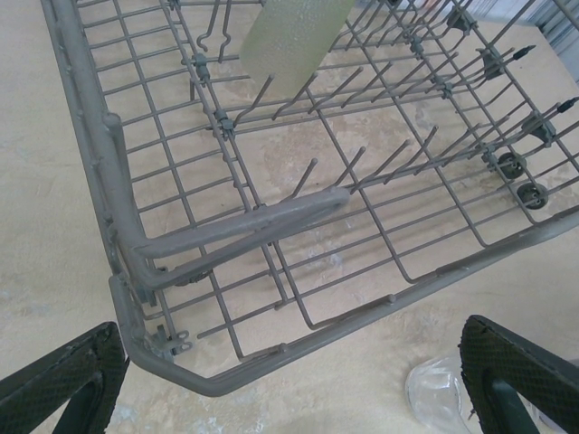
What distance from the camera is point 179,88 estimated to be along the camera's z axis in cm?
39.2

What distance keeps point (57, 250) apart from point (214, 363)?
0.534ft

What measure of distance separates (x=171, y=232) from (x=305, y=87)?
9.15 inches

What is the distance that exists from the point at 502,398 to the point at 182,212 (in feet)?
0.975

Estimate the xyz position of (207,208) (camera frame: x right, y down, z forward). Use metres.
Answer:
(-0.076, -0.006, 0.342)

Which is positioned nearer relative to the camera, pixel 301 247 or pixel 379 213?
pixel 301 247

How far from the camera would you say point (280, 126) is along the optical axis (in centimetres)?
41.1

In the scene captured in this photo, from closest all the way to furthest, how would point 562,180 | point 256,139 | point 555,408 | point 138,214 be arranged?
point 555,408, point 138,214, point 256,139, point 562,180

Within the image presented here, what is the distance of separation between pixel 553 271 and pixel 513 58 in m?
0.265

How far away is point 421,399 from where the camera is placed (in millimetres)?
320

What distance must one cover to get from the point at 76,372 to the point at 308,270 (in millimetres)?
279

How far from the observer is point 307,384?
30.1cm

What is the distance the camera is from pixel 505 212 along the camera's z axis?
441mm

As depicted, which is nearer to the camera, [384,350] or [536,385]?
[536,385]

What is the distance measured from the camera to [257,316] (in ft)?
1.033

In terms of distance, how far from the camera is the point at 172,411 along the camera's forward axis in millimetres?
267

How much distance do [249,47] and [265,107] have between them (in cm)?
8.1

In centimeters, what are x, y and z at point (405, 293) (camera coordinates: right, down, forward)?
(6.5, 4.3, 19.1)

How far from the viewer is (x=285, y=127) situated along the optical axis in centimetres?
41.2

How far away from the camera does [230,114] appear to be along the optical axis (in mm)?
399

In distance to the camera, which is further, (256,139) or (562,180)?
(562,180)

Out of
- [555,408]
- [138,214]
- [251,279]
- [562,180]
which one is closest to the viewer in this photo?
[555,408]

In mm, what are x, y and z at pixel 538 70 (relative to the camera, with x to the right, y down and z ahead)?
(450, -256, 621)
